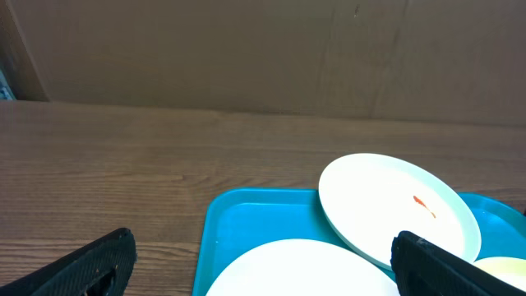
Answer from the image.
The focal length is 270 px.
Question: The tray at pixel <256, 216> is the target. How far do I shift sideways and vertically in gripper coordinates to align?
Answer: Move the gripper 9 millimeters to the left and 147 millimeters down.

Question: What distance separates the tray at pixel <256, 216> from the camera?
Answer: Maybe 329 millimeters.

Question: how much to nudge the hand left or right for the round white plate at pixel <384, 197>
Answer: Looks like 163 millimeters to the right.

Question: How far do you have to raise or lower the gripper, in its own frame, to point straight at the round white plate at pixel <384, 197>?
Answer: Go 146 millimeters down.

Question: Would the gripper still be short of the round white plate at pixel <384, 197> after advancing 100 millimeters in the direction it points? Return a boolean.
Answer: True

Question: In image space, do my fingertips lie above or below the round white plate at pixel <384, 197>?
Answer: In the photo, the fingertips are below the round white plate at pixel <384, 197>.

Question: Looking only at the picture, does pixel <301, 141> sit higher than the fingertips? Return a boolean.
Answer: True.

